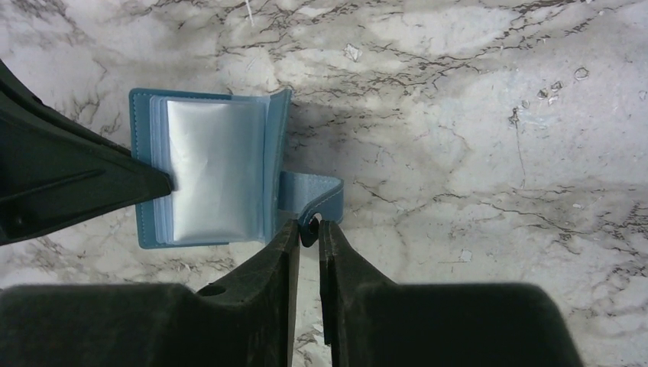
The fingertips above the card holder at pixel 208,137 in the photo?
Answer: No.
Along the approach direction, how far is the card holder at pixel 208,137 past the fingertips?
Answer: That'd be 6.7 cm.
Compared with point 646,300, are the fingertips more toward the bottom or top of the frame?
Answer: The fingertips are closer to the top edge than point 646,300.
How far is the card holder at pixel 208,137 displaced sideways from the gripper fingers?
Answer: 6.3 cm left, approximately.
